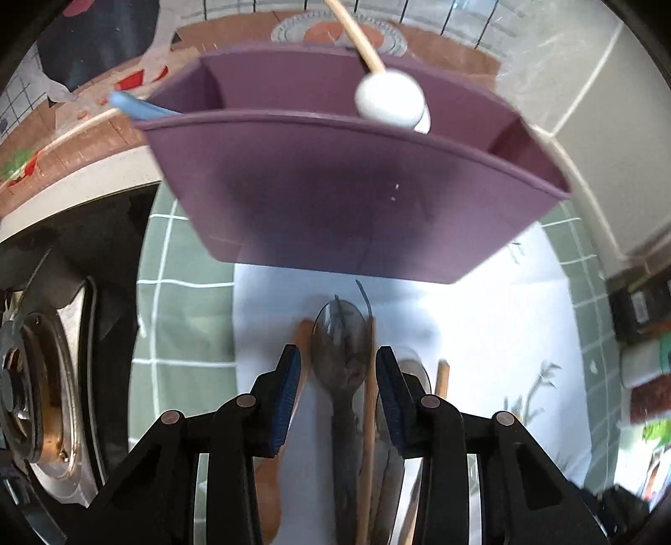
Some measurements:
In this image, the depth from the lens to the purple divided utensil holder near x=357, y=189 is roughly 89 mm.
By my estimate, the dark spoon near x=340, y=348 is 138 mm from the camera.
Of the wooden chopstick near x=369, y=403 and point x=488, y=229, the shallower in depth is point x=488, y=229.
